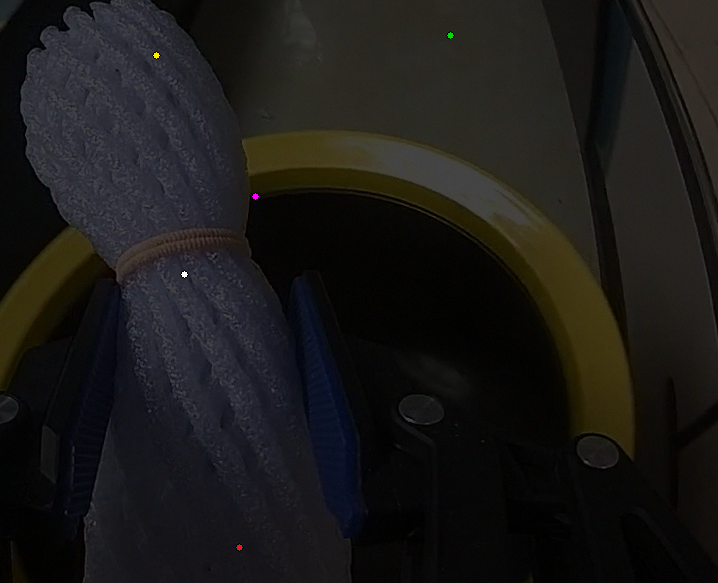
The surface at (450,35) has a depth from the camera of 1026 mm.
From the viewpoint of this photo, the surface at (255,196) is 278 mm away.
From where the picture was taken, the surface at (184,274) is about 102 mm away.
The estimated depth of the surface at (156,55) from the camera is 119 mm.
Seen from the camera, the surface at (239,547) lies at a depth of 92 mm.
